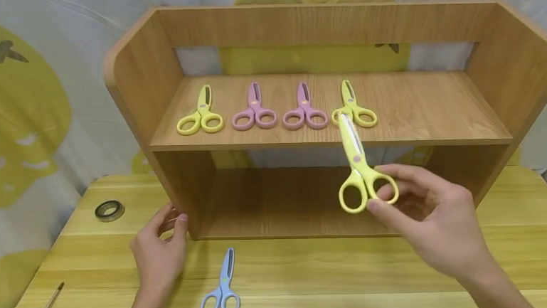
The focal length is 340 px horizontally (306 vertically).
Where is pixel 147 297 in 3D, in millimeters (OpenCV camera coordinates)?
(-173, 220, 462)

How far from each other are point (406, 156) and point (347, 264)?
0.296 meters

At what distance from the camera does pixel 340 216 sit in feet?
2.116

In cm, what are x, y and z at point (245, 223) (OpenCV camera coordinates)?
(-5.4, 14.9, 64.8)

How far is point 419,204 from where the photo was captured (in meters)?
0.365

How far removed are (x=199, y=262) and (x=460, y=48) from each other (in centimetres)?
60.0

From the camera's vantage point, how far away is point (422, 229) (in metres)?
0.305

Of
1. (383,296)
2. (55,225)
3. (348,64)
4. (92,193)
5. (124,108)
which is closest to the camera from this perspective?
(124,108)

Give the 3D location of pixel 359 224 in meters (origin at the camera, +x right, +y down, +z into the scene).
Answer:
(0.166, 0.152, 0.623)

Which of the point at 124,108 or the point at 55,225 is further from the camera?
the point at 55,225

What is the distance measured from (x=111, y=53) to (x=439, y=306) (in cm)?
60.7

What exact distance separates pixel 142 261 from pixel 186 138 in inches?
8.51

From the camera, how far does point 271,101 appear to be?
1.704ft

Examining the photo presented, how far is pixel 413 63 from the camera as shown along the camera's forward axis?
0.575m

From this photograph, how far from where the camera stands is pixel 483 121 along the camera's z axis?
1.463 feet

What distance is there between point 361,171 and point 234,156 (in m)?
0.443

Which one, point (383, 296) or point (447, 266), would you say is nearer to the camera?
point (447, 266)

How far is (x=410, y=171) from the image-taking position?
13.17 inches

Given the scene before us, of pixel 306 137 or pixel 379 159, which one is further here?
pixel 379 159

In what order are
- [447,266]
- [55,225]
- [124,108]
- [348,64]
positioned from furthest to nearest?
[55,225], [348,64], [124,108], [447,266]

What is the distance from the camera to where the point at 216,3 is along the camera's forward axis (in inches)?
20.77

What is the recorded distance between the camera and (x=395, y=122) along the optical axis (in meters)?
0.462

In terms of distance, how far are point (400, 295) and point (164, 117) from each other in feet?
1.597
